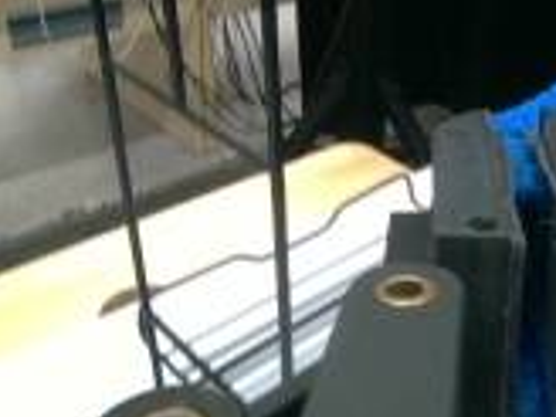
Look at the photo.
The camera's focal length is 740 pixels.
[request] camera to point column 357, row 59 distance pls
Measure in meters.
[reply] 1.478 m
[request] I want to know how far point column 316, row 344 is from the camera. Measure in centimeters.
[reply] 42.9 cm
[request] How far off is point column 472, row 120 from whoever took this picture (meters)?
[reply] 0.110 m
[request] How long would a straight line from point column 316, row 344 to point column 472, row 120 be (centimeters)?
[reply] 33.1 cm
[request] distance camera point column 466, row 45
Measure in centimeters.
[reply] 152.9 cm
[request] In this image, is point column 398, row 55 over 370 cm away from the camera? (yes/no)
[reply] No
